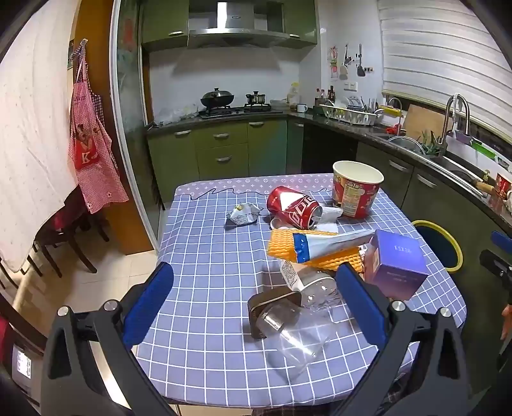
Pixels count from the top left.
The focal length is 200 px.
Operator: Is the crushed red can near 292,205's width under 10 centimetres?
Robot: yes
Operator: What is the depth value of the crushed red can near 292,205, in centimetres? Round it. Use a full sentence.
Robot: The photo places the crushed red can near 292,205 at a depth of 40 centimetres.
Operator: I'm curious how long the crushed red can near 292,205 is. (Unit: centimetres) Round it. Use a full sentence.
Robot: Measured end to end, the crushed red can near 292,205 is approximately 12 centimetres.
